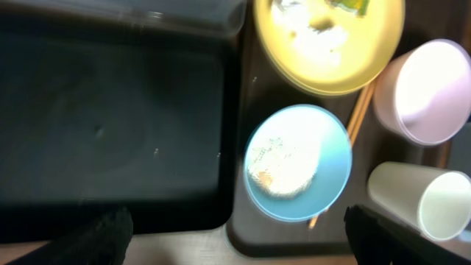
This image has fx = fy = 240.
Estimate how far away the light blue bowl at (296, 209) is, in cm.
25.6
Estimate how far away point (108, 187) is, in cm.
24.4
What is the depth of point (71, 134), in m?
0.230
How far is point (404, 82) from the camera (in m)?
0.313
